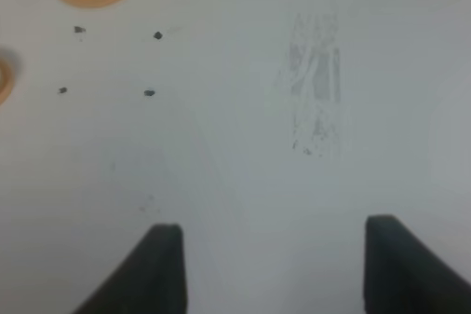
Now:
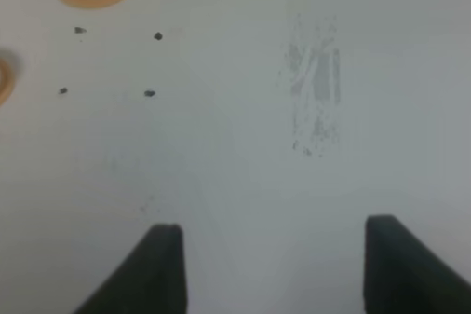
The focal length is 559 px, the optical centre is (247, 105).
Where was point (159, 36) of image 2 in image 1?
[159, 36]
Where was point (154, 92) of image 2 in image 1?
[153, 92]
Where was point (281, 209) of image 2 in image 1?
[281, 209]
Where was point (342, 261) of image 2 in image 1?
[341, 261]
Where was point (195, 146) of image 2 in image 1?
[195, 146]
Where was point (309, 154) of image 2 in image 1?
[309, 154]
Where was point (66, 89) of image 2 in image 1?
[65, 89]
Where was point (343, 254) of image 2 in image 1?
[342, 255]
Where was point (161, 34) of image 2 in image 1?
[161, 34]
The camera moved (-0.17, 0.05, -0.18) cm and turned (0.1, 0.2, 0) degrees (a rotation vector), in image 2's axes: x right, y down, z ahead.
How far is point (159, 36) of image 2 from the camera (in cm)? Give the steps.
In image 1: (159, 36)
Lens distortion: small
With the camera's turn undone = (159, 36) rotated by (-0.1, -0.2, 0) degrees = (157, 37)
Disparity in x = 157 - 159 = -2 px, too small to triangulate
Depth ≈ 49.7 cm
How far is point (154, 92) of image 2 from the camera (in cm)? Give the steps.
In image 1: (153, 92)
Lens distortion: small
With the camera's turn undone = (153, 92) rotated by (-0.1, -0.2, 0) degrees = (151, 93)
Disparity in x = 151 - 154 = -3 px, too small to triangulate
Depth ≈ 45.3 cm
